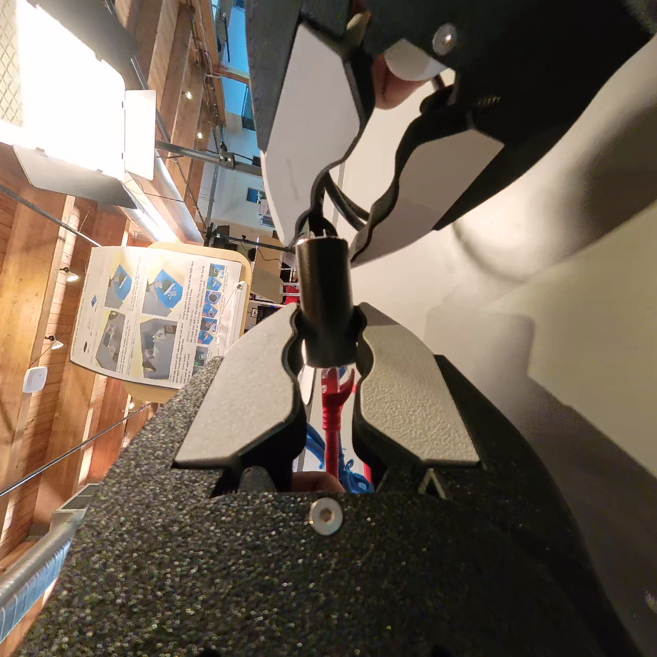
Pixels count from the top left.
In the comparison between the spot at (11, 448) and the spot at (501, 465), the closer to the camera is the spot at (501, 465).
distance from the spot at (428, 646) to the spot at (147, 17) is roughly 676 cm
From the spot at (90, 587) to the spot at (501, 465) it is 8 cm.
